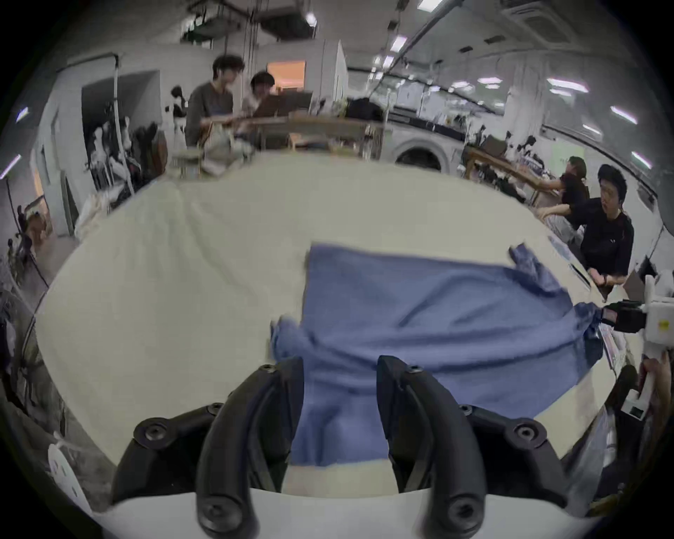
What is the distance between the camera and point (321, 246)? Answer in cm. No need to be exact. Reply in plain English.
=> Its depth is about 31 cm.
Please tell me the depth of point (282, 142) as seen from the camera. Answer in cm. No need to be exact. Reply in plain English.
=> Estimated at 155 cm.
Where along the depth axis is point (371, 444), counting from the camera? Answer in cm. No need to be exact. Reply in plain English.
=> Its depth is about 13 cm.
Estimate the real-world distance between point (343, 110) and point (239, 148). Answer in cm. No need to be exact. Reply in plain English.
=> 91 cm
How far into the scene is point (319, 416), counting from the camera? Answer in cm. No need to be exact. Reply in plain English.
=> Approximately 15 cm.
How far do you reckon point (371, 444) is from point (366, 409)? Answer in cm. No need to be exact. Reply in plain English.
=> They're about 3 cm apart.
